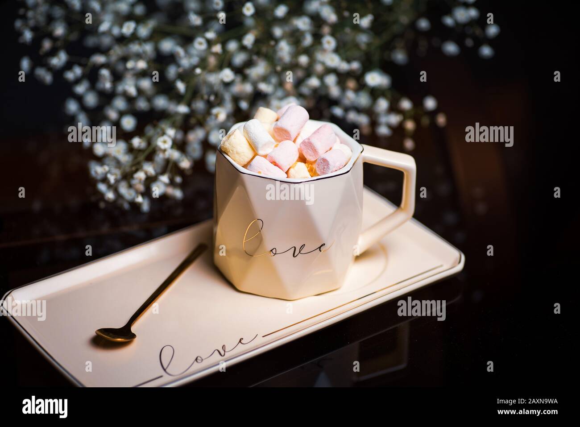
Give the true size of the mug handle @ x=406, y=198 along its longest axis. No need to be exact.

0.06 metres

Does the mug handle @ x=406, y=198 fit in 0.082 metres of space side to side? (yes/no)

yes

Give the depth of the white ceramic mug @ x=299, y=222 relative to the camera. No need to be exact.

0.50 metres

